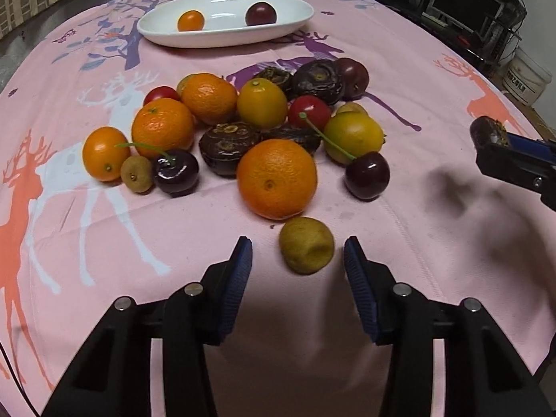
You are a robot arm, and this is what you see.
The small yellow-green fruit is roughly 2.7 cm across.
In this photo, of the kumquat and the small yellow-green fruit, the more distant one is the kumquat.
Of the white dish and the plum, the camera is farther from the white dish.
